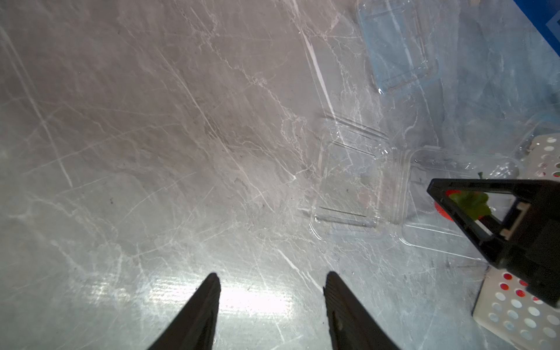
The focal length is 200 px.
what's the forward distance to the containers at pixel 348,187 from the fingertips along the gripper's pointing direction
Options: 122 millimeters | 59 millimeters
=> 122 millimeters
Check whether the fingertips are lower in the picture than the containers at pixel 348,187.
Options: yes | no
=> yes
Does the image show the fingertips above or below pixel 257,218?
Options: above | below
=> below
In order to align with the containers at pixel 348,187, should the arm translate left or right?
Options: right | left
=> right
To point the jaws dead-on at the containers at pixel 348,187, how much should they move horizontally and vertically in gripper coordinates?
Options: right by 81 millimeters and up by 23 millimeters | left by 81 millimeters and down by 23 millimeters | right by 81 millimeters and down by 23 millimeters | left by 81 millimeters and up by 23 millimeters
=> right by 81 millimeters and down by 23 millimeters
